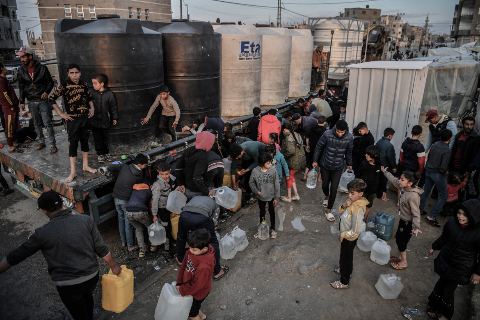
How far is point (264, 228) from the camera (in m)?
5.125
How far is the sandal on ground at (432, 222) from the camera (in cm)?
553.1
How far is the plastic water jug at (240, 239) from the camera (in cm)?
484.8
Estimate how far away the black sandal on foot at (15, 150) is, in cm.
571.5
